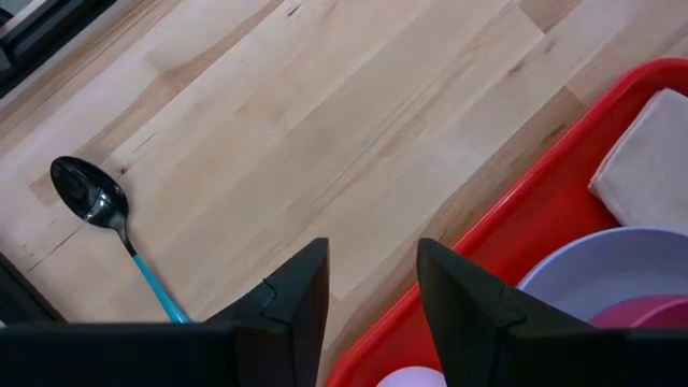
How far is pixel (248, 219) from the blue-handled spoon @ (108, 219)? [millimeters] 112
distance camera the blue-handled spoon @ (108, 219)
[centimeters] 27.9
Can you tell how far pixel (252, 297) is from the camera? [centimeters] 6.9
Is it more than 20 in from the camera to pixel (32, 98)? no
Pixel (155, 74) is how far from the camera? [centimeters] 29.5
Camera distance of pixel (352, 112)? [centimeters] 30.2
